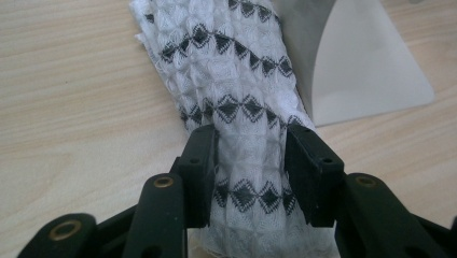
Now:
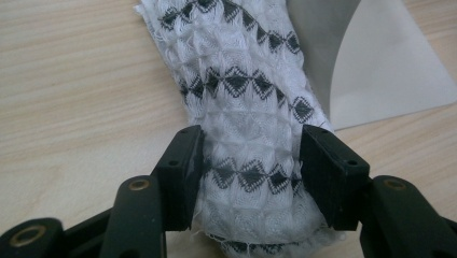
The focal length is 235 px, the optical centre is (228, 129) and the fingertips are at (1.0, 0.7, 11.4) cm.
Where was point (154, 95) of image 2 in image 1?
[155, 92]
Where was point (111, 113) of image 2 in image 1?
[117, 108]
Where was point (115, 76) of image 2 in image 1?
[121, 76]
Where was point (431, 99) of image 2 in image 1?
[408, 99]
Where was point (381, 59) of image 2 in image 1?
[362, 63]
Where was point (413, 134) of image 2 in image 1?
[390, 131]
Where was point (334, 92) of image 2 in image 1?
[316, 92]
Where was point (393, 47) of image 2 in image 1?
[375, 52]
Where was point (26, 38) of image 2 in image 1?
[44, 40]
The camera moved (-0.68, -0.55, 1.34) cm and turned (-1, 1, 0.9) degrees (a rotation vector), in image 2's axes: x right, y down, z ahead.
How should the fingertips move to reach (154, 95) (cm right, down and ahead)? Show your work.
Match in image 1: (155, 92)
Lens distortion: small
With the camera's turn undone = (155, 92) rotated by (1, -1, -0.9) degrees = (150, 89)
Parallax in y = 89 − 95 = -6 px, too small to triangulate
Depth by eye ≈ 12.4 cm
Right of the camera = (x − centre x) × depth ÷ focal length = (154 − 228) × 12.4 ÷ 235 = -3.9 cm
Down from the camera = (y − centre y) × depth ÷ focal length = (95 − 129) × 12.4 ÷ 235 = -1.8 cm
From the fingertips = (right, down, depth) − fingertips = (-3.9, -1.8, 12.4) − (1.0, 0.7, 11.4) = (-4.9, -2.5, 1.0) cm
Between the fingers? no
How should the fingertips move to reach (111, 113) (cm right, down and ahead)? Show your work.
Match in image 1: (117, 108)
Lens distortion: small
With the camera's turn undone = (117, 108) rotated by (1, -1, -0.9) degrees = (111, 105)
Parallax in y = 105 − 113 = -8 px, too small to triangulate
Depth by eye ≈ 11.9 cm
Right of the camera = (x − centre x) × depth ÷ focal length = (111 − 228) × 11.9 ÷ 235 = -5.9 cm
Down from the camera = (y − centre y) × depth ÷ focal length = (113 − 129) × 11.9 ÷ 235 = -0.8 cm
From the fingertips = (right, down, depth) − fingertips = (-5.9, -0.8, 11.9) − (1.0, 0.7, 11.4) = (-6.9, -1.5, 0.5) cm
Between the fingers? no
